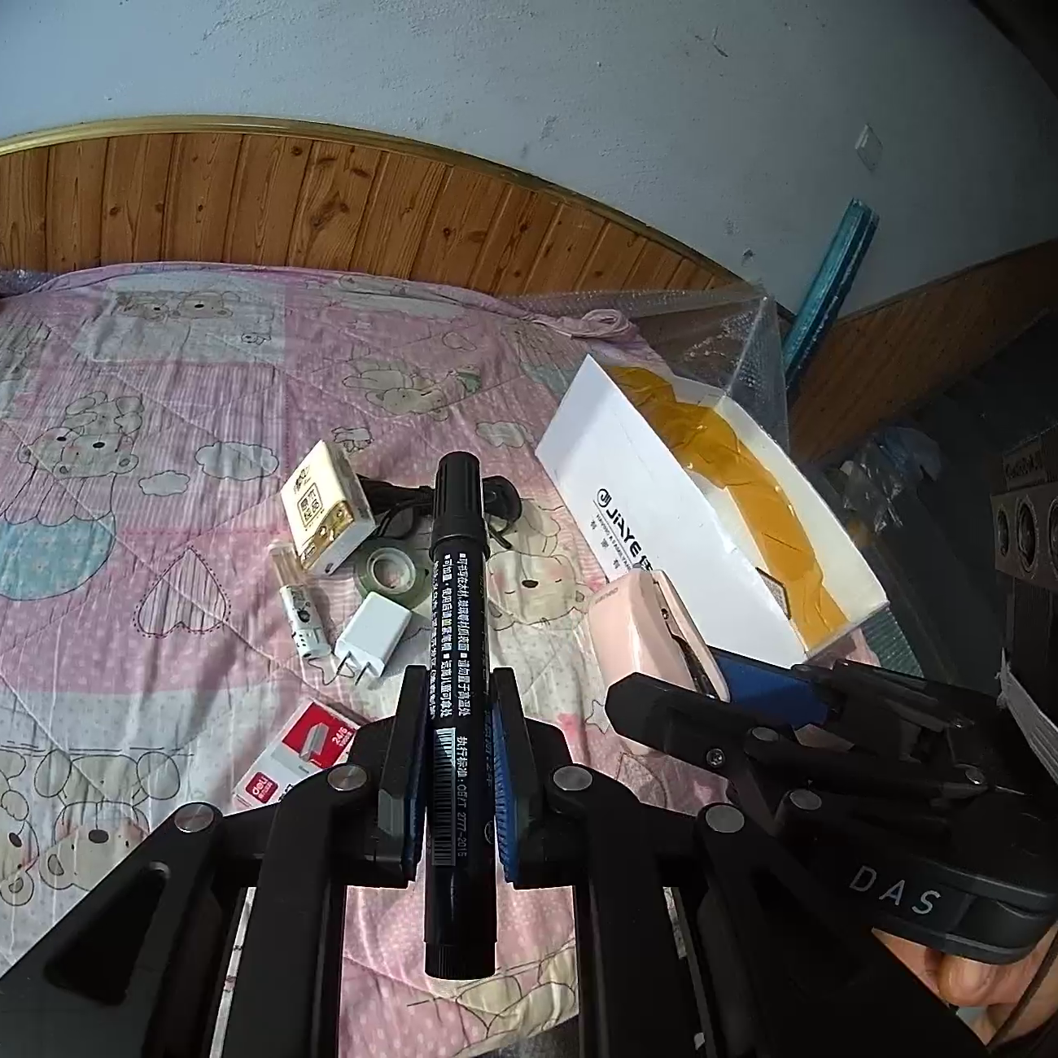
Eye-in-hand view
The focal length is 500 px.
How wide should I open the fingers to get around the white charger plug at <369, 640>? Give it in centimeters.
3.2 centimeters
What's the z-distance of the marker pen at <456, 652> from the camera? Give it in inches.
4.3 inches
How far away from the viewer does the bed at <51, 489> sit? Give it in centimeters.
28.2 centimeters
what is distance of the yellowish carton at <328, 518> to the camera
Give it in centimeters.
30.2 centimeters
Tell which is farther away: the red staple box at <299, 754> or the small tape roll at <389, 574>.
the small tape roll
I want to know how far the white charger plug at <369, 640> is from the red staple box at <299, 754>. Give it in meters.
0.079 meters
